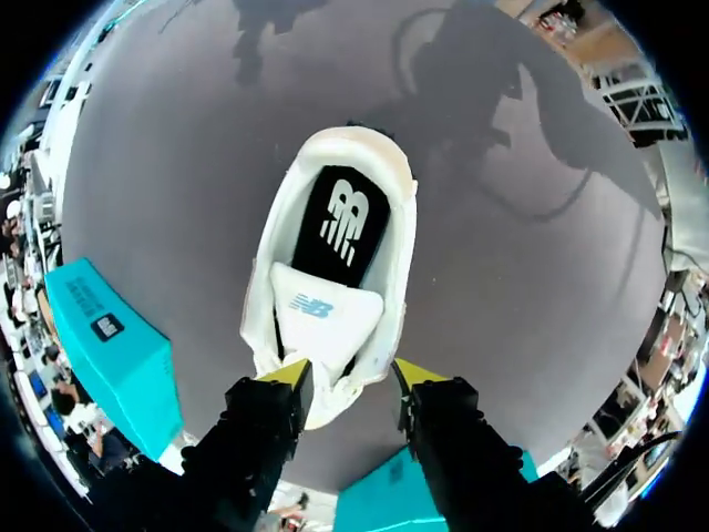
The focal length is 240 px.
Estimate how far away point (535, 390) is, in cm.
24.9
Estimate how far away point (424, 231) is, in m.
0.203
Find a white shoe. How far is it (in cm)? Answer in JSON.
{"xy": [326, 293], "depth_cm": 11.7}
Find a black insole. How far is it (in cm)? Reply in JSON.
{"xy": [346, 216], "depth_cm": 16.2}
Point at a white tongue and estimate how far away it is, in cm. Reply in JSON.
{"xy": [328, 318], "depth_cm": 11.9}
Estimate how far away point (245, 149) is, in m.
0.192
